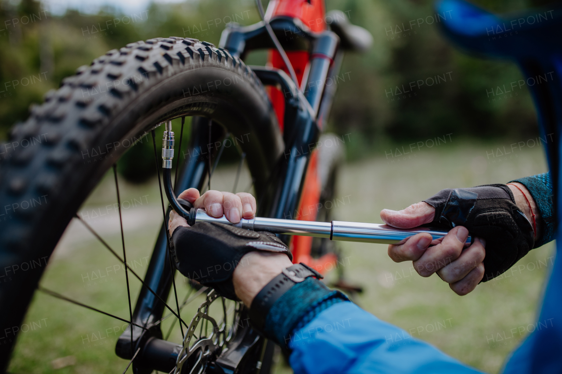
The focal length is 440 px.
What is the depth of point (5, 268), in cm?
33.7
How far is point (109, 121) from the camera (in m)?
0.384
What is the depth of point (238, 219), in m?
0.491
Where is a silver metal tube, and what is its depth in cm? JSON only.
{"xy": [330, 229], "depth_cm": 50.7}
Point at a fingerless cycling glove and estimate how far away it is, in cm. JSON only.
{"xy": [218, 252], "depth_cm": 44.8}
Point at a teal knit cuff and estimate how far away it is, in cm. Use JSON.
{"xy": [299, 309], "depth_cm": 41.9}
